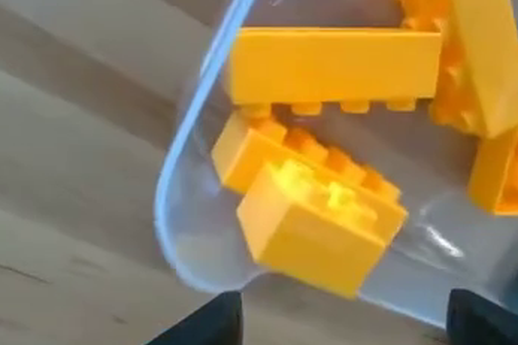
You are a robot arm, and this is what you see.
Is a finger opening of 6 cm too small for the yellow-orange block at column 306, row 221?
1) No
2) Yes
Answer: 1)
is the orange block at column 257, row 144 down or up from the yellow-orange block at column 306, row 221 in the photo? select one
1) up
2) down
Answer: 1)
